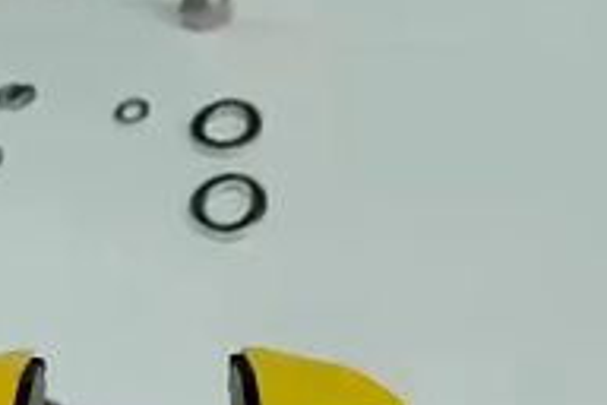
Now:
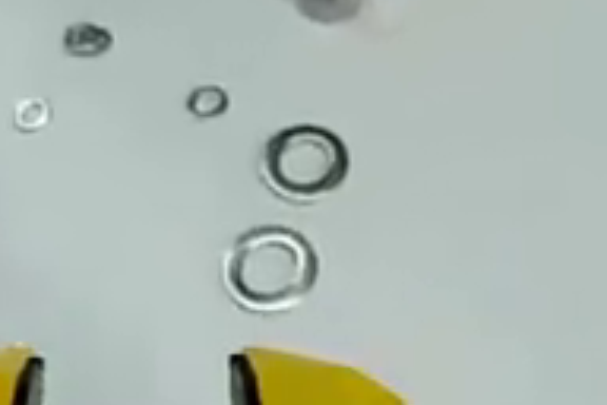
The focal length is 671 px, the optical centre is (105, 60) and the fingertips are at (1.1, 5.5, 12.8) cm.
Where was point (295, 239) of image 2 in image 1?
[238, 181]
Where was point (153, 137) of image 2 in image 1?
[93, 151]
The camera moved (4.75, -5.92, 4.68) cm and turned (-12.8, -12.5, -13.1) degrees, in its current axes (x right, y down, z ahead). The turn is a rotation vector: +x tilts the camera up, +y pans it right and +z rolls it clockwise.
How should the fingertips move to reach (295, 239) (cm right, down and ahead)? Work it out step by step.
Same point in image 1: (238, 181)
Lens distortion: large, but it has little effect on this depth
With the camera's turn undone = (238, 181) rotated by (12.8, 12.5, 13.1) degrees = (378, 79)
Disparity in y = 79 − 239 = -160 px
Pixels from centre = 79 − 60 = 19 px
Depth = (focal length × move down − pixels from centre × move ahead) ÷ disparity = (671 × (-5.92) − 19 × 4.68) ÷ (-160) = (-3972.32 − 88.92) ÷ (-160) = -4061.24 ÷ (-160) = 25.4 cm
Right of the camera ≈ 7.6 cm
Down from the camera ≈ 7.1 cm
From the fingertips = (right, down, depth) − fingertips = (7.6, 7.1, 25.4) − (1.1, 5.5, 12.8) = (6.5, 1.6, 12.6) cm
If I closed now, would that point be between the fingertips? no
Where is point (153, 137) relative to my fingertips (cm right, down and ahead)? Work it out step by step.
Same point in image 1: (93, 151)
Lens distortion: small
With the camera's turn undone = (93, 151) rotated by (12.8, 12.5, 13.1) degrees = (237, 13)
Disparity in y = 13 − 137 = -124 px
Pixels from centre = 13 − 60 = -47 px
Depth = (focal length × move down − pixels from centre × move ahead) ÷ disparity = (671 × (-5.92) − (-47) × 4.68) ÷ (-124) = (-3972.32 − (-219.96)) ÷ (-124) = -3752.36 ÷ (-124) = 30.3 cm
Right of the camera = (x − centre x) × depth ÷ focal length = (153 − 105) × 30.3 ÷ 671 = 2.2 cm
Down from the camera = (y − centre y) × depth ÷ focal length = (137 − 60) × 30.3 ÷ 671 = 3.5 cm
From the fingertips = (right, down, depth) − fingertips = (2.2, 3.5, 30.3) − (1.1, 5.5, 12.8) = (1.1, -2.0, 17.5) cm
If I closed now, would that point be between the fingertips? no
